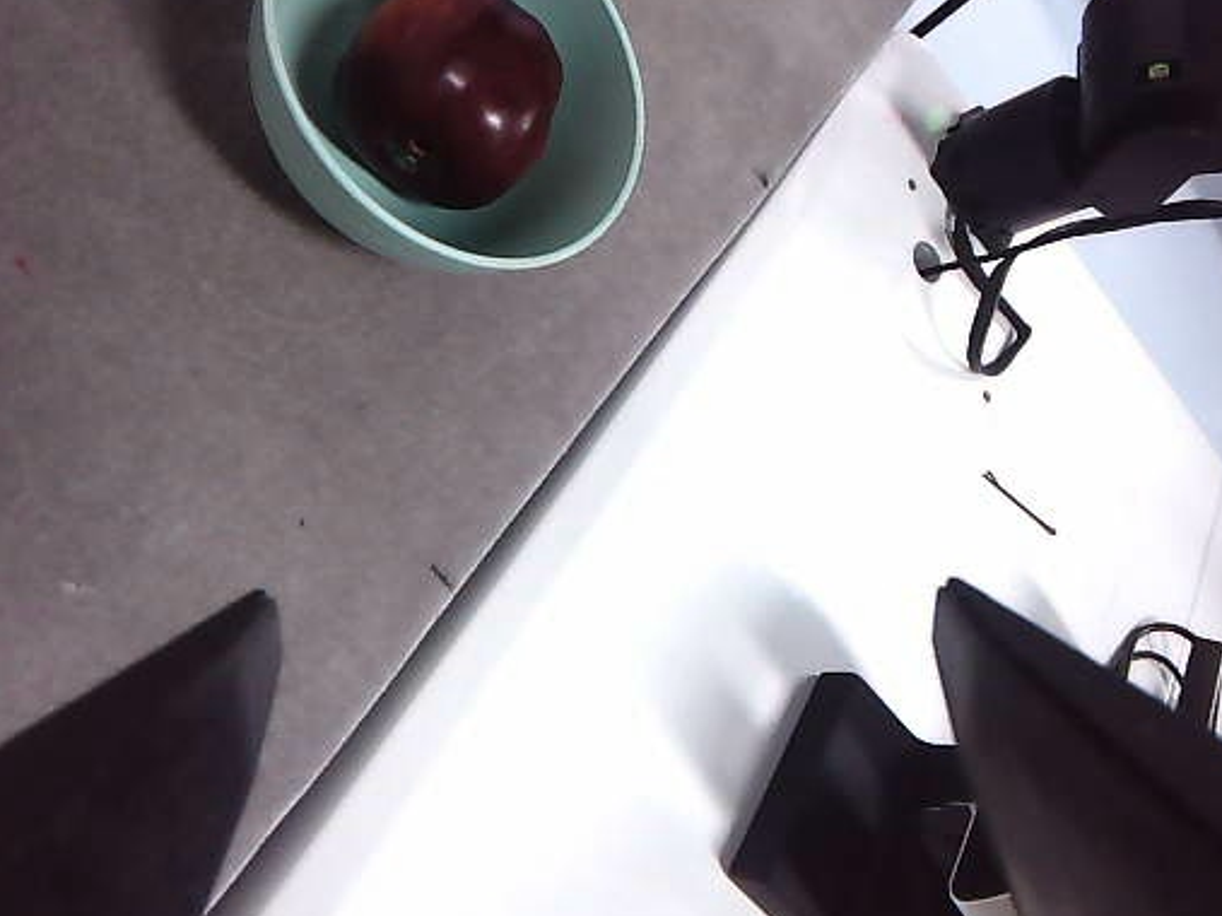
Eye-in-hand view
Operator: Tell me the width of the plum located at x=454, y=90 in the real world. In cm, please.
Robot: 6.2
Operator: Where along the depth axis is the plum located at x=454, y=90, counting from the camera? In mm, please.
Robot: 307
